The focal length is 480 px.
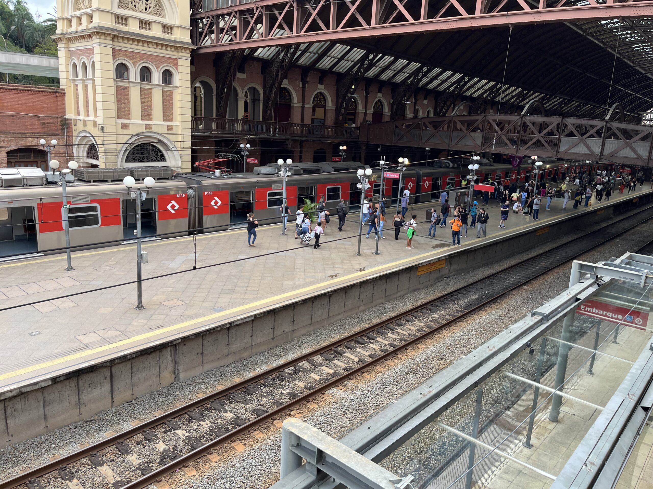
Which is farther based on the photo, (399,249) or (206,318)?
(399,249)

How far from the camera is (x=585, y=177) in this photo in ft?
146

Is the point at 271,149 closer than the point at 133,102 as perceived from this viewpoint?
No

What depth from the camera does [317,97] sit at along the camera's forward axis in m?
35.6

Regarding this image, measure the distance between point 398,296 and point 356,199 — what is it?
11311 millimetres

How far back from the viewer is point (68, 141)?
83.7 ft

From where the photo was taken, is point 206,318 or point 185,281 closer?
point 206,318

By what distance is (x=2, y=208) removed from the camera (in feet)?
54.8

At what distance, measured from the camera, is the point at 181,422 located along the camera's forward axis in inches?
380

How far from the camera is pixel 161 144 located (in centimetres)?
2530

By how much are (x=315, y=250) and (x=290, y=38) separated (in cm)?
1010

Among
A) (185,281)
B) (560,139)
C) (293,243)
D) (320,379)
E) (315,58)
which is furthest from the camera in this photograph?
(315,58)

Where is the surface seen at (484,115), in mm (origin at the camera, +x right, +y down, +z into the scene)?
(9265, -7587, 27906)

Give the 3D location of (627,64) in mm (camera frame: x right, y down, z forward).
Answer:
(27956, -16721, 44156)

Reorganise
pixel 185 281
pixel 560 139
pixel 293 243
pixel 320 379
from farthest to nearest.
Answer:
1. pixel 560 139
2. pixel 293 243
3. pixel 185 281
4. pixel 320 379

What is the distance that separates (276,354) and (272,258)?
565cm

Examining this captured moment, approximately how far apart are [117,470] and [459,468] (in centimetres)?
674

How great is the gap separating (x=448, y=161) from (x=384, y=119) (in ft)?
26.4

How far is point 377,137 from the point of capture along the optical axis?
35188mm

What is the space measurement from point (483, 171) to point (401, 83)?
10.4 m

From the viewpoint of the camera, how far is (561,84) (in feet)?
155

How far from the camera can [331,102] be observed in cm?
3616

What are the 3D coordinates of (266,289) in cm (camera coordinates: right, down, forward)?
(-185, 139, 1464)
